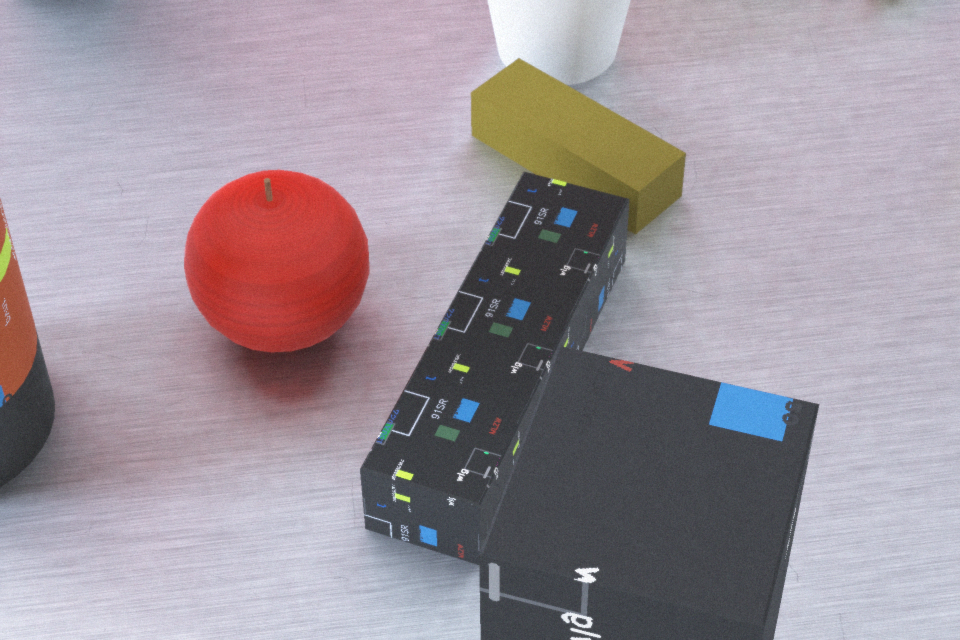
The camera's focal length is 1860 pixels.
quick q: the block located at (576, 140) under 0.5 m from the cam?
No
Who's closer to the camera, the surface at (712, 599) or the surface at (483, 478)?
The surface at (712, 599)
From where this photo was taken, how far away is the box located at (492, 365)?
0.712 m
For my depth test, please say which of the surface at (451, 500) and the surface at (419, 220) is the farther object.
The surface at (419, 220)
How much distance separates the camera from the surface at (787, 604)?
0.683 m
